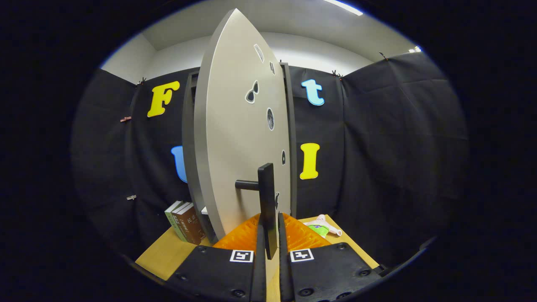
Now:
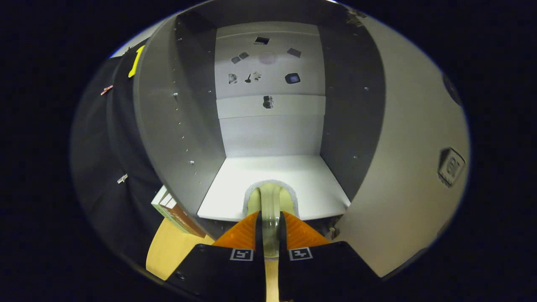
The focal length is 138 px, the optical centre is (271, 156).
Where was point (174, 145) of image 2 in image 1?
[196, 174]
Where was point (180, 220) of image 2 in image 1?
[184, 225]
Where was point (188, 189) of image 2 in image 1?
[198, 197]
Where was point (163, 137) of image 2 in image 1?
[192, 169]
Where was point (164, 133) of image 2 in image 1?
[193, 167]
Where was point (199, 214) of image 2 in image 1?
[202, 213]
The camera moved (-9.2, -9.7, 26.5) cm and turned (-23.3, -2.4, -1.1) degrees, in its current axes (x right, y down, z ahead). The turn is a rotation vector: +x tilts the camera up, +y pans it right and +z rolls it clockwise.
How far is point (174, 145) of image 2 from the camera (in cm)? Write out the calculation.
Match in image 1: (196, 174)
Lens distortion: too large to triangulate
Estimated depth ≈ 20.1 cm
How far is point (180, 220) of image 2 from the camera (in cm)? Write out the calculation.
Match in image 1: (184, 225)
Lens distortion: too large to triangulate
Estimated depth ≈ 34.4 cm
